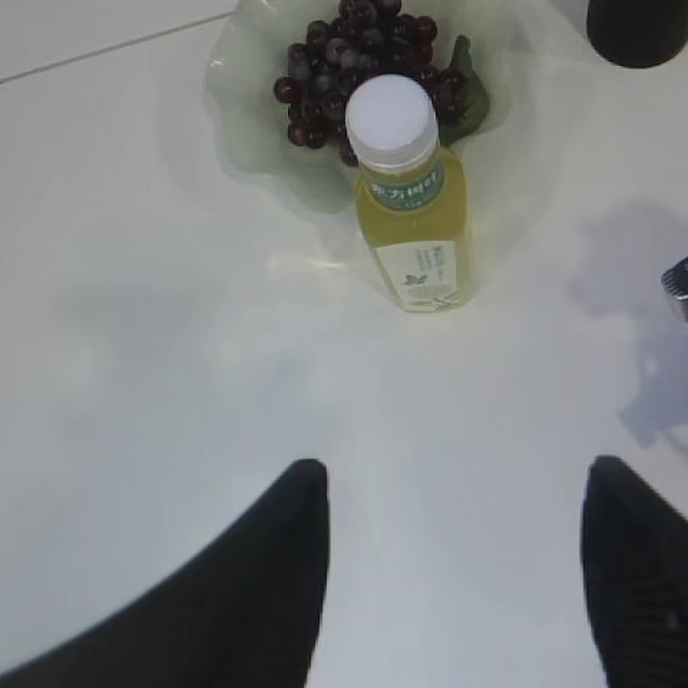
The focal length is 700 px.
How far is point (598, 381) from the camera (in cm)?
47.3
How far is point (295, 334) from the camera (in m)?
0.501
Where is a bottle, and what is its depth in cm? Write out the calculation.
Pixel: (413, 197)
Edges: (355, 200), (466, 186)
Apparent span = sqrt((466 - 355)^2 + (200 - 186)^2) = 112 px
Real span ≈ 5.9 cm
Distance = focal length * real span / apparent span = 700 * 5.9 / 112 = 36.9 cm
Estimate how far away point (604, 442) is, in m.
0.461
